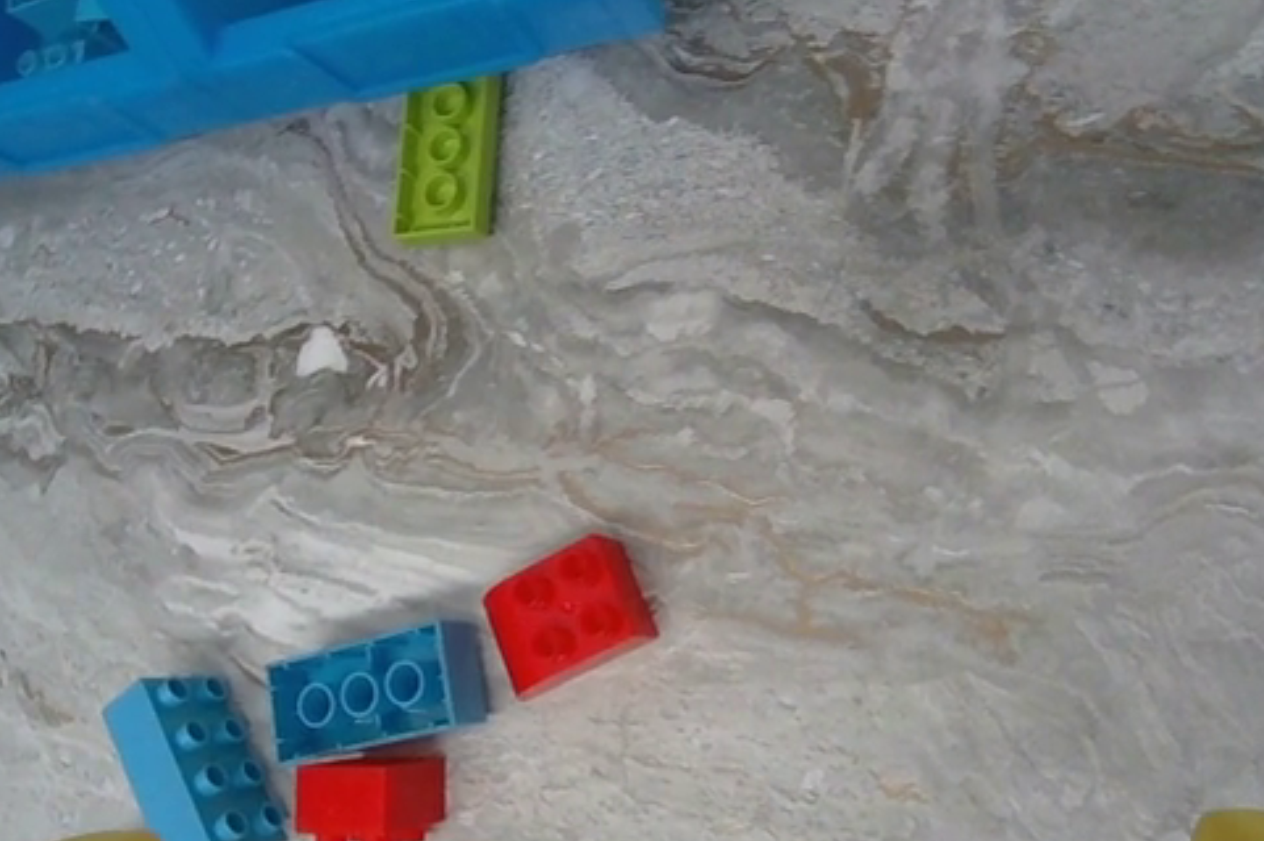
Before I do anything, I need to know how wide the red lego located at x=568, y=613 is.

Around 44mm across.

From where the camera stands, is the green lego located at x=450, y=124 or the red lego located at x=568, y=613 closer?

the red lego

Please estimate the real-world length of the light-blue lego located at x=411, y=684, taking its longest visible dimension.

It measures roughly 68mm.

